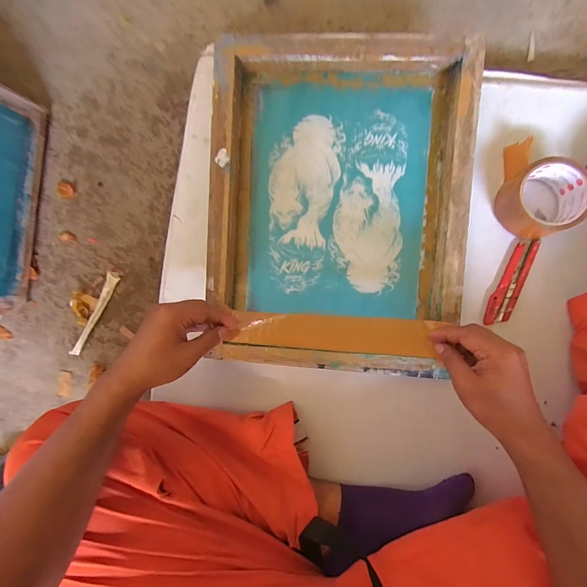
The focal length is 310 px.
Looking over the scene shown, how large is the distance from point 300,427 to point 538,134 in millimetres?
542

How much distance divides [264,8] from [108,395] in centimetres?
62.9

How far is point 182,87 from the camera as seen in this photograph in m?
0.535

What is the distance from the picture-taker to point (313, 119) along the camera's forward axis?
45.6 centimetres

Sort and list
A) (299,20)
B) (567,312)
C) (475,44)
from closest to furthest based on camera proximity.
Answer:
(475,44)
(567,312)
(299,20)

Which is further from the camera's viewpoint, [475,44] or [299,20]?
[299,20]

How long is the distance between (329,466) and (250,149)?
50.7 centimetres

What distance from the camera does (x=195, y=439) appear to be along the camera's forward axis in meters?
0.431

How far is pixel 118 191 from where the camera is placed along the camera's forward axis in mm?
556

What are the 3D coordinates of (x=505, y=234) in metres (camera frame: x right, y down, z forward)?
(0.302, -0.085, 0.447)

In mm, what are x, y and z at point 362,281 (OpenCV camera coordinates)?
(104, -18, 471)

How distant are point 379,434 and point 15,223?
0.704m

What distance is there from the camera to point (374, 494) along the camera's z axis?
455mm

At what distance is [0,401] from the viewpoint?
59.6 cm

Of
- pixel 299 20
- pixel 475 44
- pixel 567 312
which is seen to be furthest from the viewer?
pixel 299 20

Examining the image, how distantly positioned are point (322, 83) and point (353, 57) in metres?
0.052

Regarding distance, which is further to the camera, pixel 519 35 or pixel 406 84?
pixel 519 35

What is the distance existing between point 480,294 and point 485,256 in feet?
0.183

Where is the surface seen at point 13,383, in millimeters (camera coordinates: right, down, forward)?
(-526, 168, 588)

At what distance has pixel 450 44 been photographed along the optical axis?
0.402m

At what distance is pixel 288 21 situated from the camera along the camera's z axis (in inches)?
20.26

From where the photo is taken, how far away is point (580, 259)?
0.433 metres

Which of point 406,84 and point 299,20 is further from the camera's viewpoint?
point 299,20
